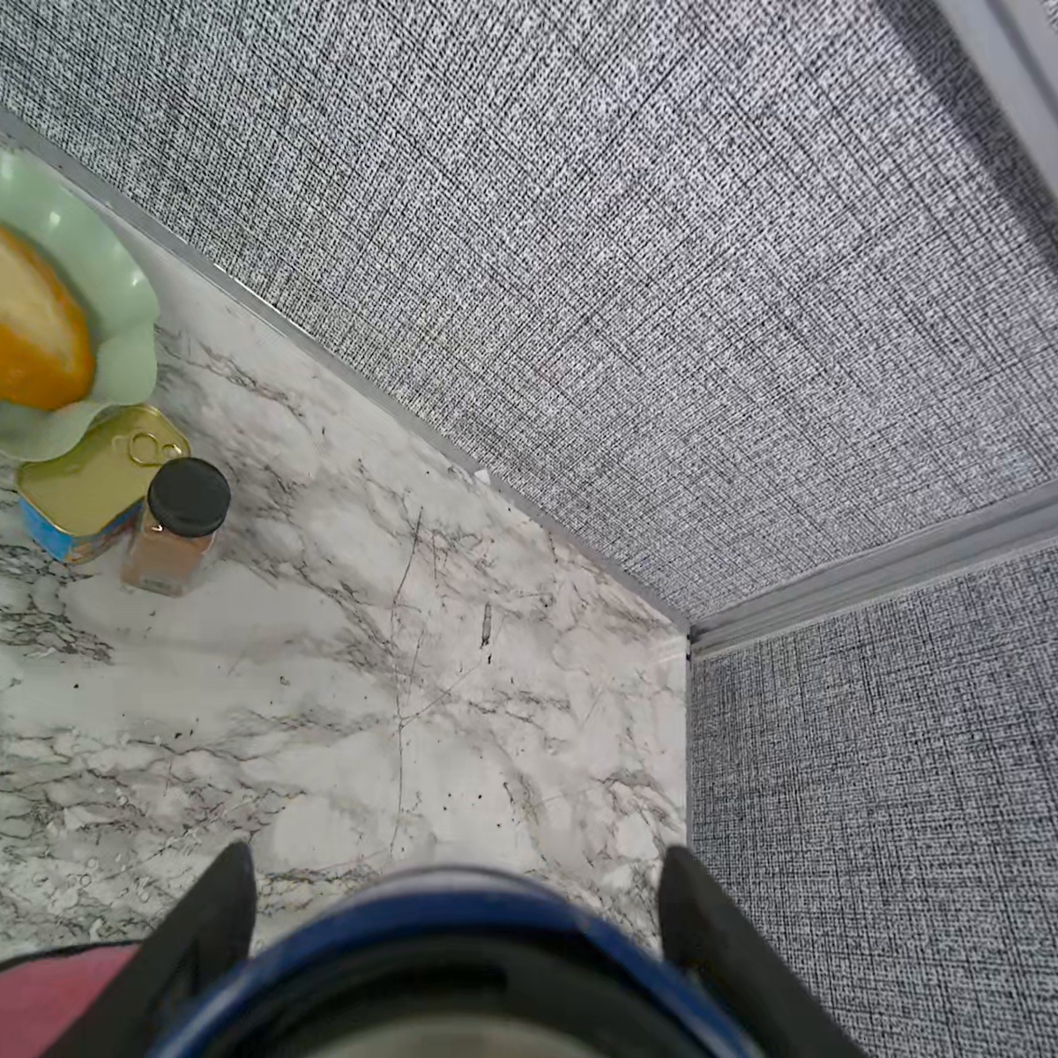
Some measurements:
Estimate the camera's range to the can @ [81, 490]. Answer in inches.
Roughly 13.9 inches

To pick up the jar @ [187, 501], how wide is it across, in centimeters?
Roughly 4.2 centimeters

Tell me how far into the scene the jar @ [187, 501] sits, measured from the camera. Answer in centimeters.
Roughly 33.2 centimeters

